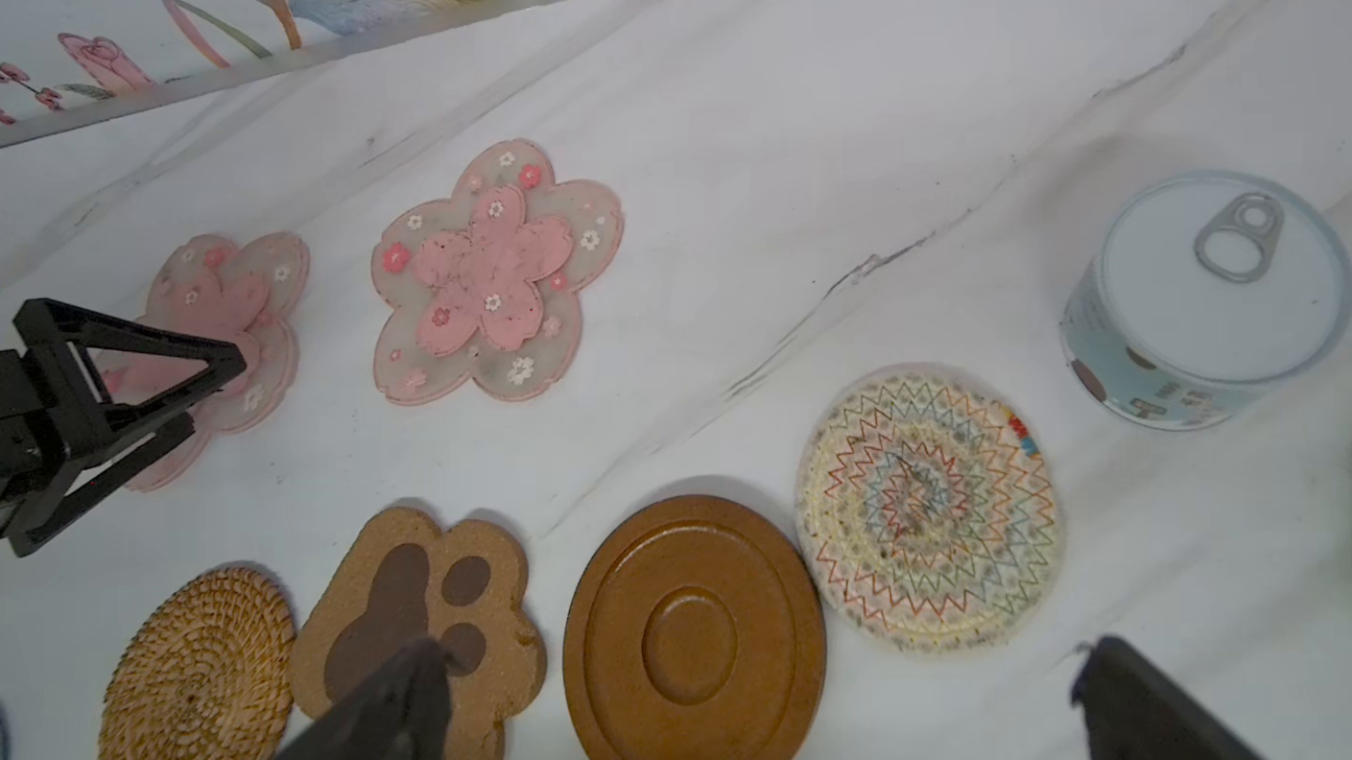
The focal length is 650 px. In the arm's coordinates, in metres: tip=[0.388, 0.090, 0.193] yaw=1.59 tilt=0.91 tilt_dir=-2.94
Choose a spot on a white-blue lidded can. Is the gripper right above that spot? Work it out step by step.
White-blue lidded can: at (1211, 292)
Going straight down, the gripper lands at: (855, 638)
Error right in the picture ≈ 0.130 m
Error up in the picture ≈ 0.098 m
Picture right, in the arm's axes = (cos(yaw), sin(yaw)) = (cos(1.59), sin(1.59)) = (-0.019, 1.000)
Picture up, in the arm's axes = (-sin(yaw), cos(yaw)) = (-1.000, -0.019)
Move = error right × picture right + error up × picture up = 0.130 × (-0.019, 1.000) + 0.098 × (-1.000, -0.019) = (-0.100, 0.128) m
Target = tip + move = (0.388, 0.090) + (-0.100, 0.128) = (0.288, 0.218) m
Distance to move = √((-0.100)² + 0.128²) = 0.162 m
Lined up (within 0.02 m)? 0.162 ≥ 0.02, so no
